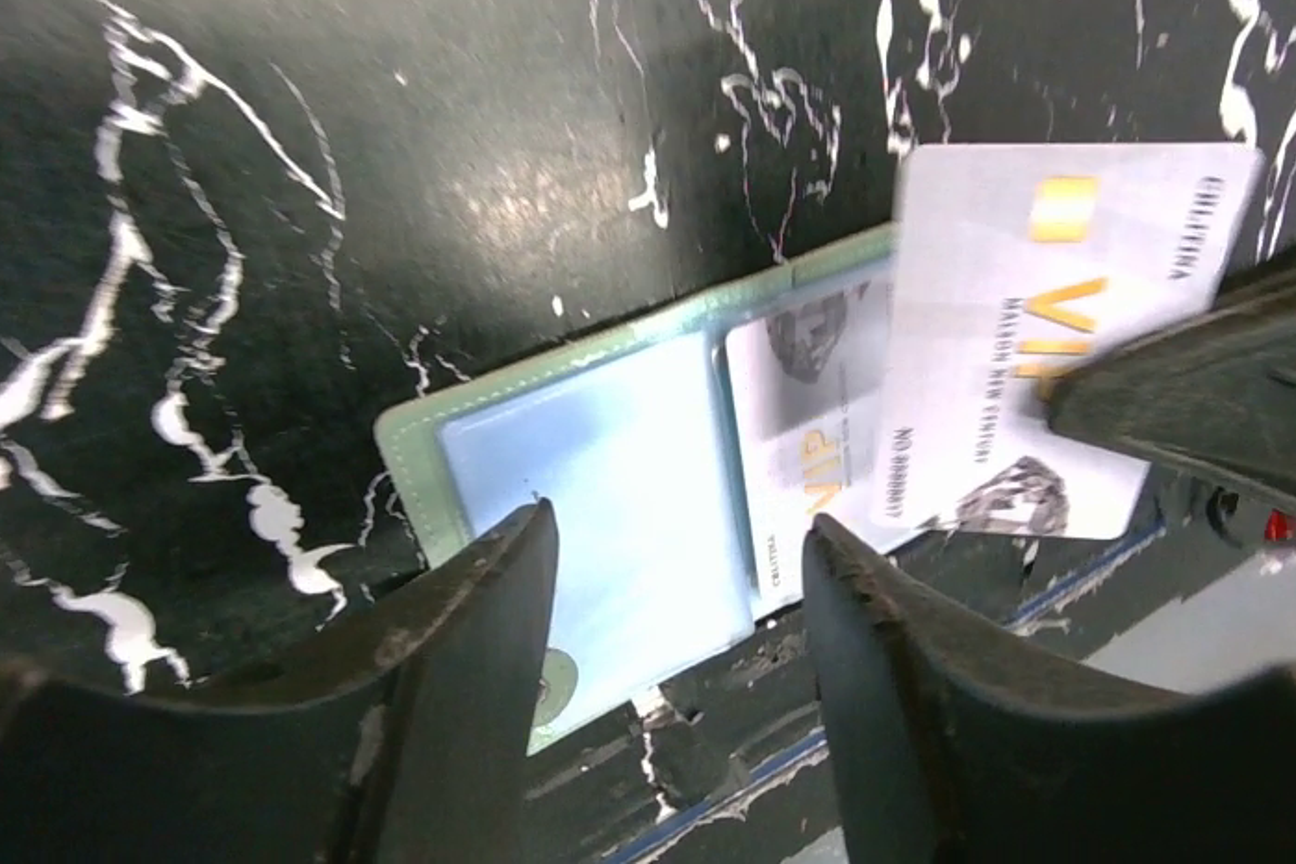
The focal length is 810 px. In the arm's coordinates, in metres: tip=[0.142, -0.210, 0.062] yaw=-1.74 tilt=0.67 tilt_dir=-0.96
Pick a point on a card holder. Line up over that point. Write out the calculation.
Card holder: pixel (594, 427)
Spot straight below the gripper: (588, 441)
Error right in the image ≈ 0.003 m
Error up in the image ≈ 0.002 m
Image right, in the arm's axes = (cos(yaw), sin(yaw)) = (cos(-1.74), sin(-1.74)) = (-0.168, -0.986)
Image up, in the arm's axes = (-sin(yaw), cos(yaw)) = (0.986, -0.168)
Move = error right × image right + error up × image up = 0.003 × (-0.168, -0.986) + 0.002 × (0.986, -0.168) = (0.001, -0.003) m
New position = tip + move = (0.142, -0.210) + (0.001, -0.003) = (0.143, -0.213) m
Length of the move = √(0.001² + (-0.003)²) = 0.003 m
Already lined up (within 0.02 m)? 0.003 < 0.02, so yes
